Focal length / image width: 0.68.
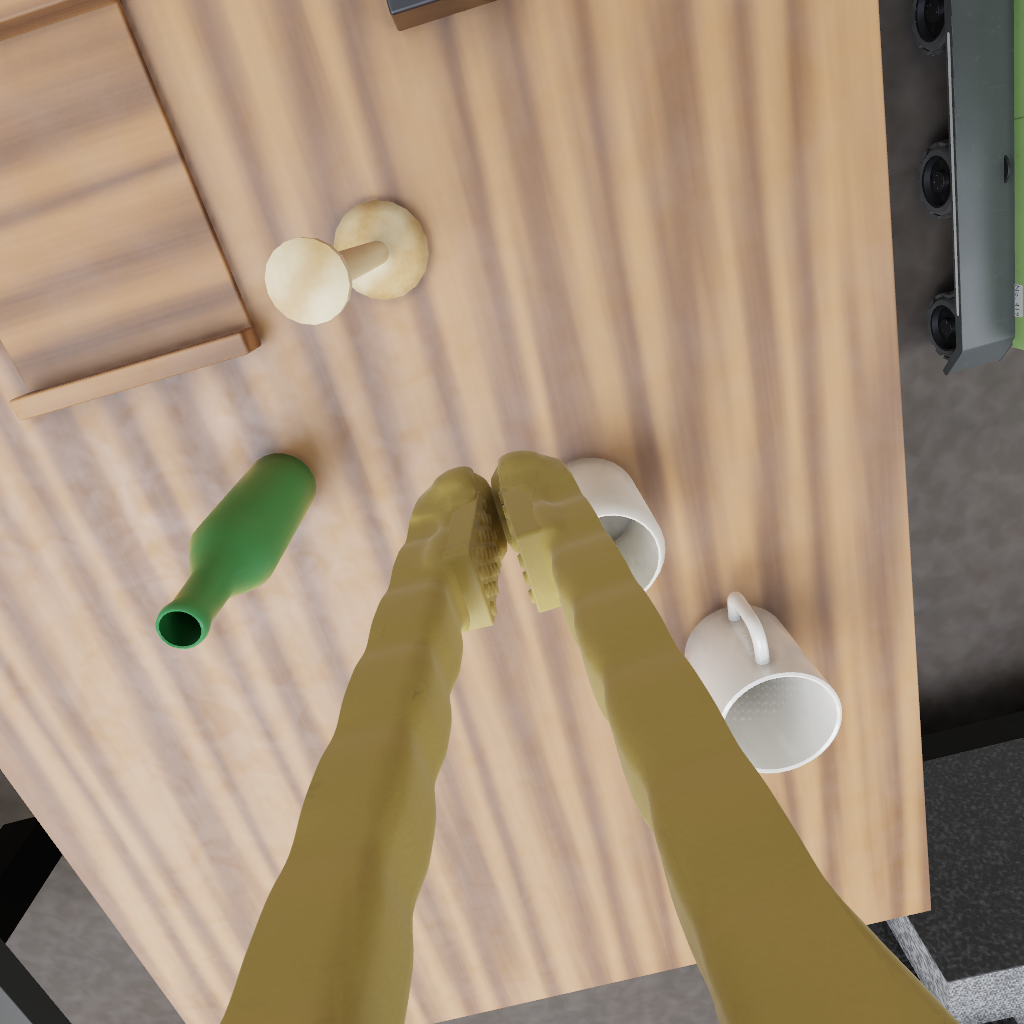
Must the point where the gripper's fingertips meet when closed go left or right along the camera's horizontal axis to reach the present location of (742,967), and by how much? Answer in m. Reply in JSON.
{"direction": "right", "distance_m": 0.021}

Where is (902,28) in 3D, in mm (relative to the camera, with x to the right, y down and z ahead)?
(614, -761, 1122)

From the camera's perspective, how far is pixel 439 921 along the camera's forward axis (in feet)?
2.612

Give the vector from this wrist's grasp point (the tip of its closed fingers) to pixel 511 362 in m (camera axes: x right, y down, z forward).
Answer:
(0.003, -0.117, 0.385)

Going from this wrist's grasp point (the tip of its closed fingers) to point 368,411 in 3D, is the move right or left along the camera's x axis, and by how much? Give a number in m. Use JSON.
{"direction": "left", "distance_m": 0.111}

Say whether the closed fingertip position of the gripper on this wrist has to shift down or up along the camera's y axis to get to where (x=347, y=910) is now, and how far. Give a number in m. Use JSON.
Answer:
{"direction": "down", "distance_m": 0.040}

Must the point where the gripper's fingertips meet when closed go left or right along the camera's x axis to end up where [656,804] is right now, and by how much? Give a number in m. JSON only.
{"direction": "right", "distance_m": 0.018}

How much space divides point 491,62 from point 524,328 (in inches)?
6.96

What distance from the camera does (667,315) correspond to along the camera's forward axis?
550 millimetres

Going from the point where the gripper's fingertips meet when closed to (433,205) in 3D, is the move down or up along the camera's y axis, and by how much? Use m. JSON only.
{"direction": "up", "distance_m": 0.220}

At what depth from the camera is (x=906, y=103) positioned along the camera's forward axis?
116.3 cm

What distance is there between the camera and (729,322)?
554 mm

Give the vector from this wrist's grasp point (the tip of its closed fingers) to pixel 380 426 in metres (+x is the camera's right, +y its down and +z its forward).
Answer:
(-0.103, -0.068, 0.400)

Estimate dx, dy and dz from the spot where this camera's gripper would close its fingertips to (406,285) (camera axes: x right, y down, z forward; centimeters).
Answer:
(-7.4, -16.5, 34.6)

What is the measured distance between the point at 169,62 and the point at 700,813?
572 mm

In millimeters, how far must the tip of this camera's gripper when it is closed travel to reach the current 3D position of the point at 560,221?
408

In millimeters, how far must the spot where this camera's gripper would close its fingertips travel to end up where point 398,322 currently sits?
405

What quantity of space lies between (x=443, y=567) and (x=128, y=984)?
2367 mm

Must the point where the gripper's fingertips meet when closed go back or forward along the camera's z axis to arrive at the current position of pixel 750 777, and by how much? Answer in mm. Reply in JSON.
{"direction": "back", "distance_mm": 102}

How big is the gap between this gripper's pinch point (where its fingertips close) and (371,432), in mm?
421
